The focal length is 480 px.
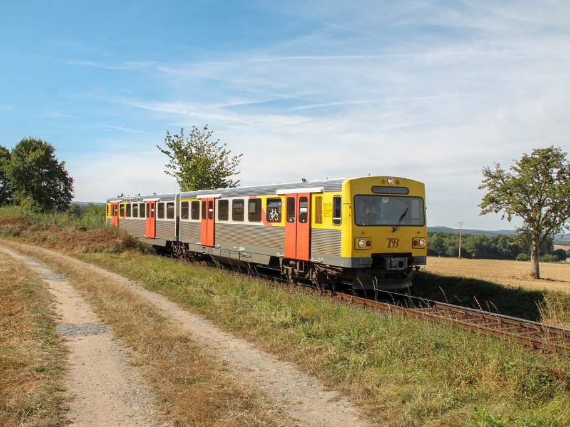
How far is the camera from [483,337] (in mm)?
7499

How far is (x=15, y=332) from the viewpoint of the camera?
24.8 feet

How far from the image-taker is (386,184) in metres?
12.3

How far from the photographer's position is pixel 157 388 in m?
5.56

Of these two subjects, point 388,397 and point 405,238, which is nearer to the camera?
point 388,397

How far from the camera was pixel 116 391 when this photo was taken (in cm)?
554

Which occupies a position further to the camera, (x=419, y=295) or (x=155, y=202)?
(x=155, y=202)

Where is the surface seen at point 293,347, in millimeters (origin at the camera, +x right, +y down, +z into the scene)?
(131, 2016, 7145)

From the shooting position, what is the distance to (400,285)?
1228cm

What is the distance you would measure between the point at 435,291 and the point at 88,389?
11.6m

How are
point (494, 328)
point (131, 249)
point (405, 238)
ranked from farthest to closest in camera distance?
point (131, 249) > point (405, 238) > point (494, 328)

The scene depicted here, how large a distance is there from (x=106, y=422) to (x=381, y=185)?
8999 mm

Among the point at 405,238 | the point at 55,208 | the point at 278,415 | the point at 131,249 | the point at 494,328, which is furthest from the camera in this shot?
the point at 55,208

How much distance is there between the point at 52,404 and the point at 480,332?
6672mm

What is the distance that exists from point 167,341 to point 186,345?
32 centimetres

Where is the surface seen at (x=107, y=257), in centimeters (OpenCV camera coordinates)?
(-723, 178, 1938)

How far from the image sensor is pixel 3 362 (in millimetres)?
5953

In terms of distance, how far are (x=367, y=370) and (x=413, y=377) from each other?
608 millimetres

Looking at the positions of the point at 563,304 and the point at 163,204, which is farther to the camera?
the point at 163,204

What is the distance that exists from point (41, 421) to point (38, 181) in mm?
49154

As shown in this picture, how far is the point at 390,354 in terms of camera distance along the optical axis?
21.2 feet

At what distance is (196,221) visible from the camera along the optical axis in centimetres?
1969

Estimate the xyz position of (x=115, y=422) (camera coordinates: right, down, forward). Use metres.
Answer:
(-1.68, 2.07, 4.71)
